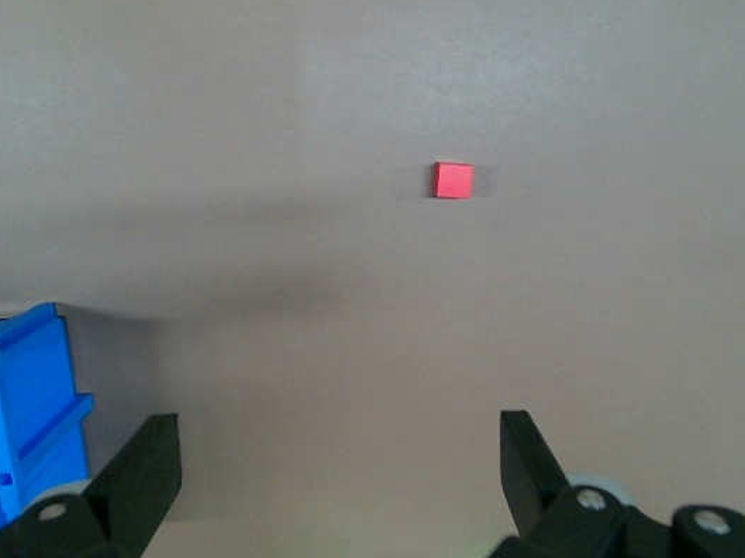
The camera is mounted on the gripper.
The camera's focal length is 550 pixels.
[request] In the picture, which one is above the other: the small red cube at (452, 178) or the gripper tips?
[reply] The small red cube at (452, 178).
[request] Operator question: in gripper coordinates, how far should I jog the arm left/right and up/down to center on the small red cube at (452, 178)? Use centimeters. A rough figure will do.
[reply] 10 cm to the right, 6 cm up.
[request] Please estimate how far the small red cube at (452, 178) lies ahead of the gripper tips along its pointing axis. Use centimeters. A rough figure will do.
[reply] ~43 cm.
